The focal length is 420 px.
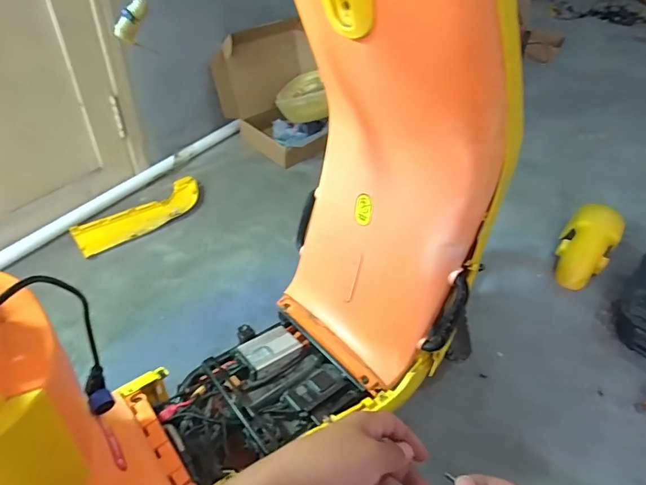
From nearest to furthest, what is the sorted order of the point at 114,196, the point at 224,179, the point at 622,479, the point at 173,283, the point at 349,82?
the point at 349,82 < the point at 622,479 < the point at 173,283 < the point at 114,196 < the point at 224,179

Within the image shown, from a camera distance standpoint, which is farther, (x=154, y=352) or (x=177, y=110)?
(x=177, y=110)

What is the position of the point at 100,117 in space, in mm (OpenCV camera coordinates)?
(-606, -341, 1147)

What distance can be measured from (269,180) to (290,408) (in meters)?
0.923

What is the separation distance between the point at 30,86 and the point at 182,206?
0.455 metres

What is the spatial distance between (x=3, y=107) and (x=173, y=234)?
0.482m

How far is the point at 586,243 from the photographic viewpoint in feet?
3.990

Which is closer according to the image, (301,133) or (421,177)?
(421,177)

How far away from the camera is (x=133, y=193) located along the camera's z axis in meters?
1.277

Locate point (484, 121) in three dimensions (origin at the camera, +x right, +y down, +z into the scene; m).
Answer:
(0.179, -0.134, 0.467)

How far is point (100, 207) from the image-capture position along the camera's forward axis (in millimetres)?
1195

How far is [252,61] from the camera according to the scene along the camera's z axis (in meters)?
1.442

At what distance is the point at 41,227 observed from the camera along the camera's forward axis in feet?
3.626

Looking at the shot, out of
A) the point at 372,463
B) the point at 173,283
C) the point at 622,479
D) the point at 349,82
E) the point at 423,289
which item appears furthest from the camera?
the point at 173,283

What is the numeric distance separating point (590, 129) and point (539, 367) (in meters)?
1.461

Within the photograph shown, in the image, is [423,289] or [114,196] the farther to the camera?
[114,196]

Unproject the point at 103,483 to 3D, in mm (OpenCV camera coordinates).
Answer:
(-237, 260, 456)

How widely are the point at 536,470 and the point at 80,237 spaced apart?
119.4 cm

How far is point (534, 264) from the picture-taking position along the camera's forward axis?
4.074 feet

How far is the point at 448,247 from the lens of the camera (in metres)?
0.586

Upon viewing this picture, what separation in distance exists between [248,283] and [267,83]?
783 millimetres

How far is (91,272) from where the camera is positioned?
1.068 m

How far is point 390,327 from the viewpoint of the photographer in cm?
67.1
